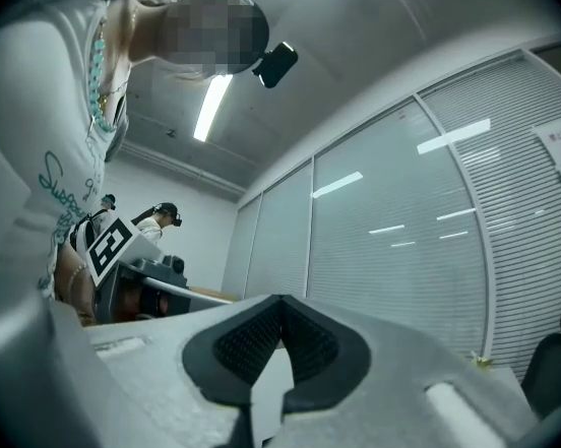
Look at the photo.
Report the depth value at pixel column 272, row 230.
Its depth is about 183.3cm.

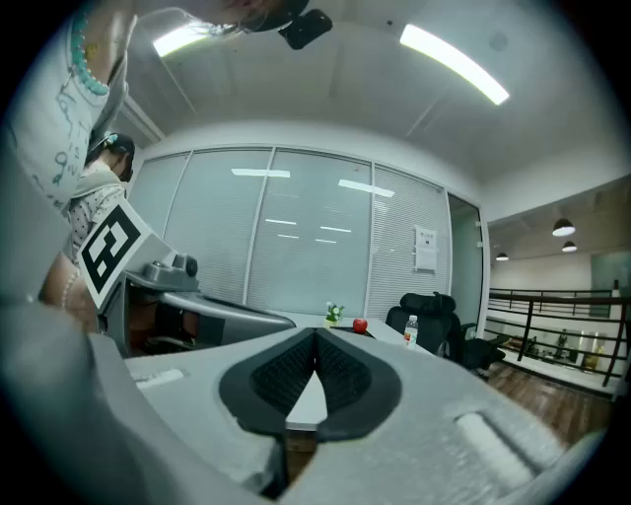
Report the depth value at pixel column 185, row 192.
Its depth is about 128.1cm.

